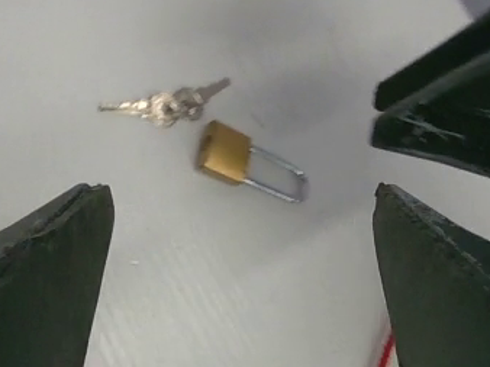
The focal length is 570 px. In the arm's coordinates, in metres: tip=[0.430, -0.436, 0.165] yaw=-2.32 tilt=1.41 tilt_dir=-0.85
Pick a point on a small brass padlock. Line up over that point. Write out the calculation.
Small brass padlock: at (225, 153)
Going straight down, the gripper lands at: (73, 296)
Offset right in the image ≈ 0.068 m
Offset up in the image ≈ 0.084 m
Image right, in the arm's axes = (cos(yaw), sin(yaw)) = (cos(-2.32), sin(-2.32)) = (-0.681, -0.732)
Image up, in the arm's axes = (-sin(yaw), cos(yaw)) = (0.732, -0.681)
Move = offset right × image right + offset up × image up = 0.068 × (-0.681, -0.732) + 0.084 × (0.732, -0.681) = (0.015, -0.107) m
Target = tip + move = (0.430, -0.436) + (0.015, -0.107) = (0.445, -0.543) m
Length of the move = √(0.015² + (-0.107)²) = 0.108 m
Lined up already (within 0.02 m)? 0.108 ≥ 0.02, so no
